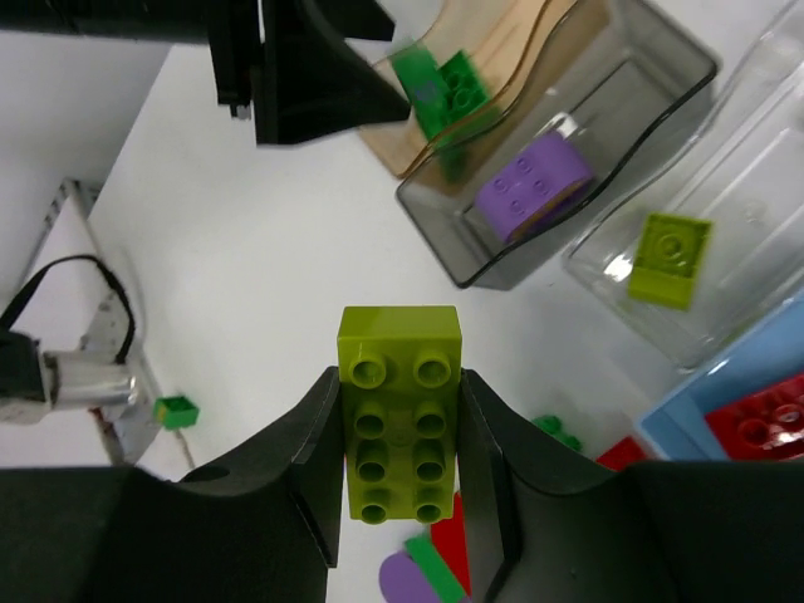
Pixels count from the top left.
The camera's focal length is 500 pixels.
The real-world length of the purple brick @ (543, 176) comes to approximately 6cm.
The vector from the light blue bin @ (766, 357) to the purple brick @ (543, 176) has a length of 15cm.
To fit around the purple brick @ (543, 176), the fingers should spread 4cm.
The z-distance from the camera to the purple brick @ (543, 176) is 27cm.
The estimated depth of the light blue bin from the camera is 24cm.
